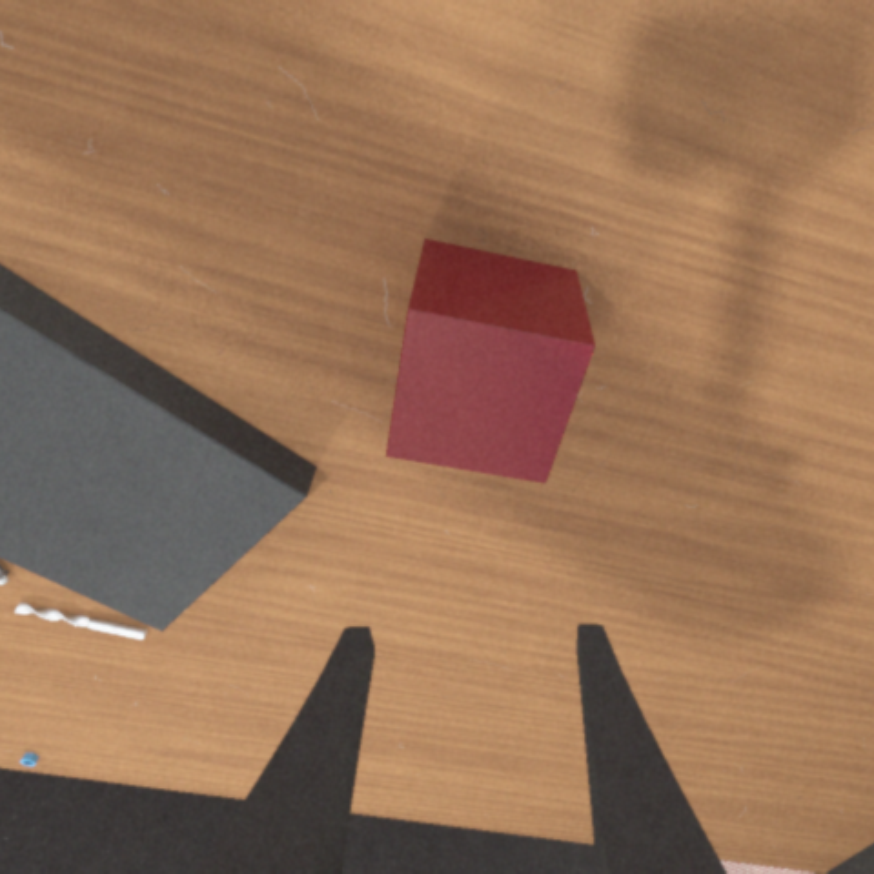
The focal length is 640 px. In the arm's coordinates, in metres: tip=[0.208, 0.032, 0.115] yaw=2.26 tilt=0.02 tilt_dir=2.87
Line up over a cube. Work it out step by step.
Cube: pixel (488, 363)
Where the gripper would land: (480, 413)
Gap right in the picture ≈ 0.004 m
Gap up in the picture ≈ 0.019 m
Picture right, in the arm's axes = (cos(yaw), sin(yaw)) = (cos(2.26), sin(2.26)) = (-0.636, 0.772)
Picture up, in the arm's axes = (-sin(yaw), cos(yaw)) = (-0.772, -0.636)
Move = gap right × picture right + gap up × picture up = 0.004 × (-0.636, 0.772) + 0.019 × (-0.772, -0.636) = (-0.017, -0.009) m
New position = tip + move = (0.208, 0.032) + (-0.017, -0.009) = (0.191, 0.023) m
Distance to move = √((-0.017)² + (-0.009)²) = 0.019 m
Lined up already (within 0.02 m)? 0.019 < 0.02, so yes
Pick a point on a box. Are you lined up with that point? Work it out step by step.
Box: pixel (79, 448)
Where the gripper would land: (480, 413)
Gap right in the picture ≈ -0.166 m
Gap up in the picture ≈ -0.037 m
Picture right, in the arm's axes = (cos(yaw), sin(yaw)) = (cos(2.26), sin(2.26)) = (-0.636, 0.772)
Picture up, in the arm's axes = (-sin(yaw), cos(yaw)) = (-0.772, -0.636)
Move = gap right × picture right + gap up × picture up = -0.166 × (-0.636, 0.772) + (-0.037) × (-0.772, -0.636) = (0.134, -0.105) m
New position = tip + move = (0.208, 0.032) + (0.134, -0.105) = (0.342, -0.073) m
Distance to move = √(0.134² + (-0.105)²) = 0.170 m
Lined up (within 0.02 m)? 0.170 ≥ 0.02, so no
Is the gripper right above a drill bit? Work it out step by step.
Drill bit: pixel (86, 621)
Where the gripper would land: (480, 413)
Gap right in the picture ≈ -0.231 m
Gap up in the picture ≈ -0.172 m
Picture right, in the arm's axes = (cos(yaw), sin(yaw)) = (cos(2.26), sin(2.26)) = (-0.636, 0.772)
Picture up, in the arm's axes = (-sin(yaw), cos(yaw)) = (-0.772, -0.636)
Move = gap right × picture right + gap up × picture up = -0.231 × (-0.636, 0.772) + (-0.172) × (-0.772, -0.636) = (0.280, -0.069) m
New position = tip + move = (0.208, 0.032) + (0.280, -0.069) = (0.488, -0.037) m
Distance to move = √(0.280² + (-0.069)²) = 0.288 m
Lined up (within 0.02 m)? 0.288 ≥ 0.02, so no
